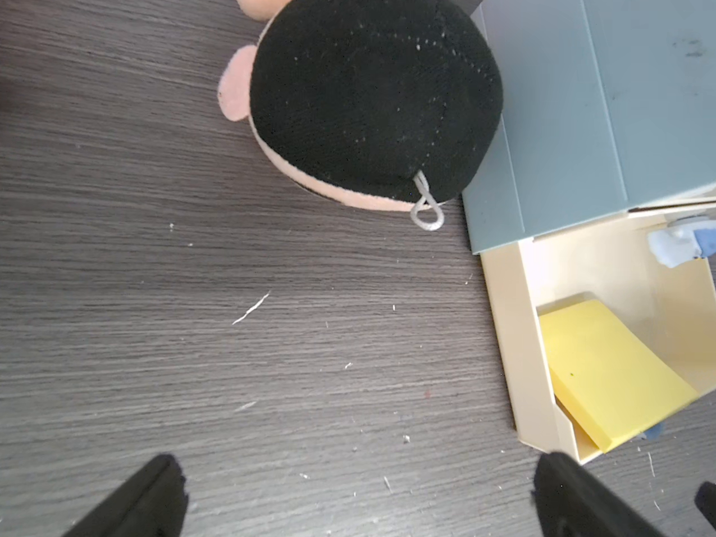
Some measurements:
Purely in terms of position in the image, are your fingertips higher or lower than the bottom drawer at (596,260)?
lower

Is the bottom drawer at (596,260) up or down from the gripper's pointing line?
down

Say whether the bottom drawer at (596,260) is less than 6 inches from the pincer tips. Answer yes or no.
no

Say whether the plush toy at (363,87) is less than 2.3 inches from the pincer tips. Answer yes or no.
no

